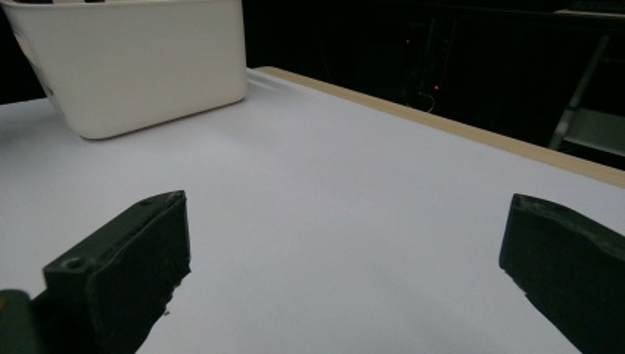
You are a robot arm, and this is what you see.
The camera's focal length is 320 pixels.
- What depth would a depth sensor at the camera report for the bin near [140, 67]?
[A] 14.9 inches
[B] 8.8 inches
- A
- In this picture, how far from the camera is point [320, 278]?
[A] 8.7 inches
[B] 5.0 inches
- A
- Would point [317, 303] be more than 3.8 inches from the camera in this shot?
[A] Yes
[B] No
- A
- Distance from camera: which is greater, point [89, 146] or point [65, 33]?
[A] point [89, 146]
[B] point [65, 33]
- A
- For this photo, is point [417, 74] or point [198, 18] closer to the camera?
[A] point [417, 74]
[B] point [198, 18]
- B
- Estimate depth: point [431, 245].
[A] 9.9 inches
[B] 14.3 inches
- A
